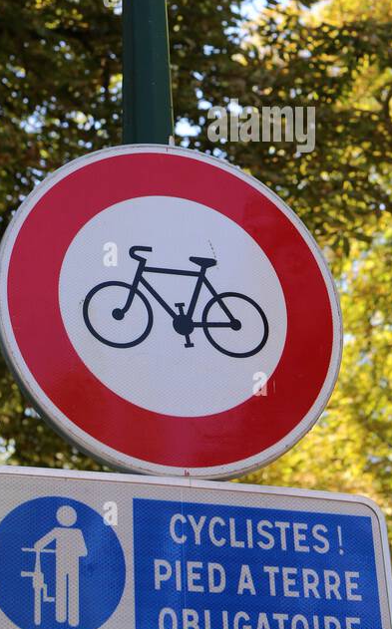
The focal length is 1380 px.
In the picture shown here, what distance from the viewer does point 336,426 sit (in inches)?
735

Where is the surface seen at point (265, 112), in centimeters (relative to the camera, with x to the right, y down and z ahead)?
(54, -157, 1061)

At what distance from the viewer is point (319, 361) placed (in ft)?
8.63

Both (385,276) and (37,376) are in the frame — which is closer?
(37,376)

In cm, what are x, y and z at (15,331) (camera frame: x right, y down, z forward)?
(-30, 3, 235)

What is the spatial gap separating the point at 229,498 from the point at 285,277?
509 millimetres

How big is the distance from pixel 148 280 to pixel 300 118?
8.44 metres

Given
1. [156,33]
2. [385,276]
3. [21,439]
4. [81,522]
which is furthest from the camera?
[385,276]

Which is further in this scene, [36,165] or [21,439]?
[21,439]

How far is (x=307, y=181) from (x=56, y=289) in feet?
28.0

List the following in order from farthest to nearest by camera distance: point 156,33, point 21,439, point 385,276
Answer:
point 385,276
point 21,439
point 156,33

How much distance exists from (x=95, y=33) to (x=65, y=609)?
9.05m

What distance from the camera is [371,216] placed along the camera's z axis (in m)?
11.5

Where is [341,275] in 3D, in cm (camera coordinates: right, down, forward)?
(198, -53, 1874)

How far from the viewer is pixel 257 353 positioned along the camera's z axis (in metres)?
2.53

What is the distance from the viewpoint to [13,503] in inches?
84.2

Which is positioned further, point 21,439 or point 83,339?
point 21,439

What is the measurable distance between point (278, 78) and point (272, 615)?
8804 mm

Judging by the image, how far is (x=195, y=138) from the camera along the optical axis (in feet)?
33.9

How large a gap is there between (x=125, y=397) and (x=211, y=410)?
0.52 feet

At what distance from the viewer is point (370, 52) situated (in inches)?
443

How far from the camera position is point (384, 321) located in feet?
60.9

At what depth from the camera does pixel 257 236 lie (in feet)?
8.73
